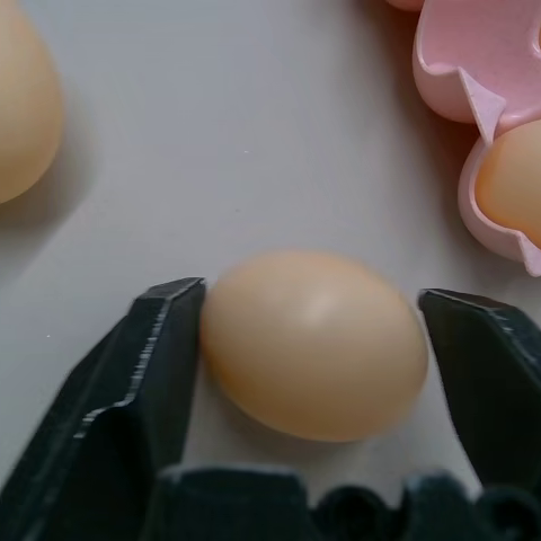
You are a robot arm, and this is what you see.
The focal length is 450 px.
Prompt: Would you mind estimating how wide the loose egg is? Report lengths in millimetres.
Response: 46 mm.

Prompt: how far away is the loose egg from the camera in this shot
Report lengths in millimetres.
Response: 78 mm.

